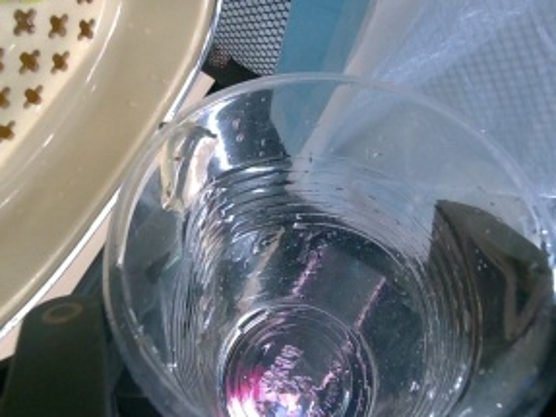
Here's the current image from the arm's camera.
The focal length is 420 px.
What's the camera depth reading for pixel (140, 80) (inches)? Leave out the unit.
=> 5.3
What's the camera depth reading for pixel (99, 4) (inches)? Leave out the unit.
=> 4.9
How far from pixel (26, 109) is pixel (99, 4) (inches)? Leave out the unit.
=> 1.5
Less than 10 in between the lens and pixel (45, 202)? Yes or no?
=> Yes
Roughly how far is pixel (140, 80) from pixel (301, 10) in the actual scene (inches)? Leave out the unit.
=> 2.7
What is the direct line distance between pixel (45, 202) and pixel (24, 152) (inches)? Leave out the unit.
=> 0.7
